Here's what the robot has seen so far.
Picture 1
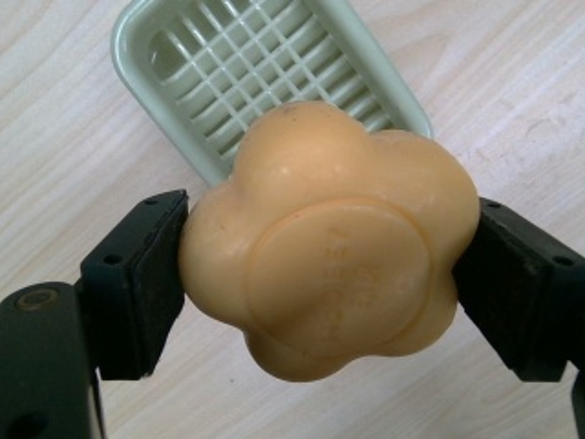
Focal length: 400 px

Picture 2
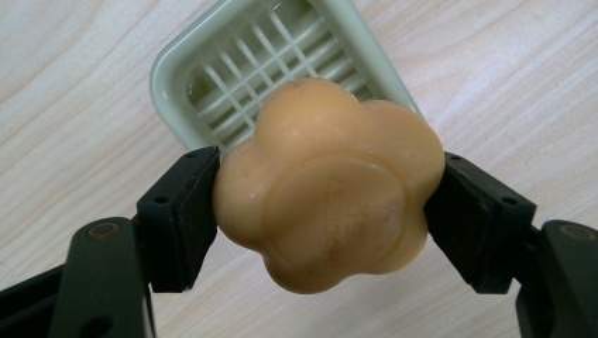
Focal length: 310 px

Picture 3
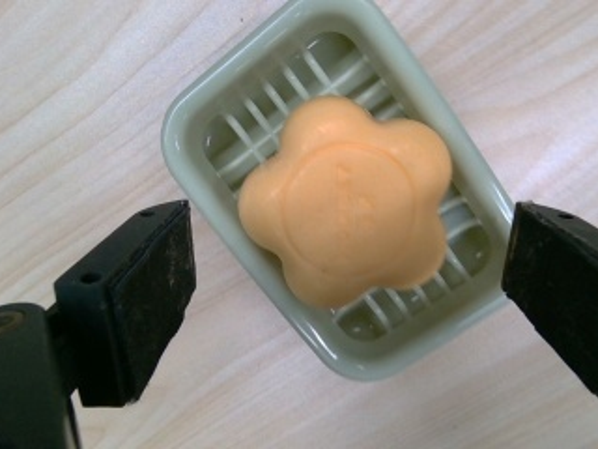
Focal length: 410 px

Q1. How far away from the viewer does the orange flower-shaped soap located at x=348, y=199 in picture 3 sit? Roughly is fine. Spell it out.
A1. one hundred thirteen millimetres

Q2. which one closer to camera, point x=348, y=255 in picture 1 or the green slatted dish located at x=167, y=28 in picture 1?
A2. point x=348, y=255 in picture 1

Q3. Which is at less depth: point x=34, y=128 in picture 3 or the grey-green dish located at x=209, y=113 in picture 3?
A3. the grey-green dish located at x=209, y=113 in picture 3

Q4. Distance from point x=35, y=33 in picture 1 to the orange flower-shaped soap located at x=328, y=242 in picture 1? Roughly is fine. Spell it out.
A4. one hundred eighty-six millimetres

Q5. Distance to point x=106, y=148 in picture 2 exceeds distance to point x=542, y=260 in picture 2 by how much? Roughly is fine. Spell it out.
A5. ninety-four millimetres

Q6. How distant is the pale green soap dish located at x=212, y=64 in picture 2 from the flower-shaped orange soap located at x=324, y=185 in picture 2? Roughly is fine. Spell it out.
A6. eighty-two millimetres

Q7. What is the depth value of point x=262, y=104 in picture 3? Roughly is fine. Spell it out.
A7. one hundred forty-three millimetres

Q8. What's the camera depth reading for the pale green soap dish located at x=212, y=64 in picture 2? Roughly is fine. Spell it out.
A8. one hundred twenty-seven millimetres

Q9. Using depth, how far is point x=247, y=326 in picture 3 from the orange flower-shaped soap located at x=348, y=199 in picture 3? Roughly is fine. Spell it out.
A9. ninety-five millimetres

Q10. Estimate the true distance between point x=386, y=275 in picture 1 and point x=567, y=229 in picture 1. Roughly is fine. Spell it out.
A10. one hundred sixty-six millimetres

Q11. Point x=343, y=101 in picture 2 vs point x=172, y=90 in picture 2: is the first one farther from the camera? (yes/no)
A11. no

